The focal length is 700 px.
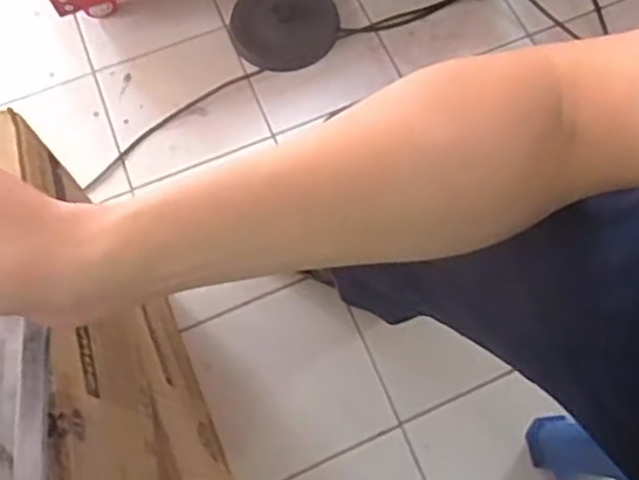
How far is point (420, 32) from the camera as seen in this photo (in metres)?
0.945

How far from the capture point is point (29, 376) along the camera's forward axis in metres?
0.349

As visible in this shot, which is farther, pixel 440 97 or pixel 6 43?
pixel 6 43

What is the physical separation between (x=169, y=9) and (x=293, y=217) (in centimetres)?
78.9

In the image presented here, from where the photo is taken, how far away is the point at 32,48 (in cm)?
98.8

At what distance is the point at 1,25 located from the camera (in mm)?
1006

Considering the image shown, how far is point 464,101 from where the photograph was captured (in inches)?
12.53

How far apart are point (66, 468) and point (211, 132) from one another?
2.022ft

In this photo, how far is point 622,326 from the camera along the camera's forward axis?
391mm

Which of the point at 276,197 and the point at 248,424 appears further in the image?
the point at 248,424

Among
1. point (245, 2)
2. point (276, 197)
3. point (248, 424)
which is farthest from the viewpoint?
point (245, 2)

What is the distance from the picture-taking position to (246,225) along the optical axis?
30.2 centimetres

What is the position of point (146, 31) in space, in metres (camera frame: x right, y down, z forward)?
(-0.250, -0.304, 0.985)

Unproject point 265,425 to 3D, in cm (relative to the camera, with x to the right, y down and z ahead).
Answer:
(-5.9, 20.0, 81.6)

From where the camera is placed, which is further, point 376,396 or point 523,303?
point 376,396

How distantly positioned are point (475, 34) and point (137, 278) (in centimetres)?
78.7

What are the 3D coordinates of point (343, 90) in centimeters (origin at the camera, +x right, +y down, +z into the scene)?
(3.3, -20.9, 94.5)

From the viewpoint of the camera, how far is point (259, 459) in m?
0.808

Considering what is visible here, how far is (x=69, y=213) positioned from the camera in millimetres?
280

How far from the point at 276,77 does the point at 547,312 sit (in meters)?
0.649

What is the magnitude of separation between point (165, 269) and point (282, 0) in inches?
30.14

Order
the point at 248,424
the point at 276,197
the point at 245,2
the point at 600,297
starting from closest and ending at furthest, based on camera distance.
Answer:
1. the point at 276,197
2. the point at 600,297
3. the point at 248,424
4. the point at 245,2

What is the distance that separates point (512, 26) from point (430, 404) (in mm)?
527
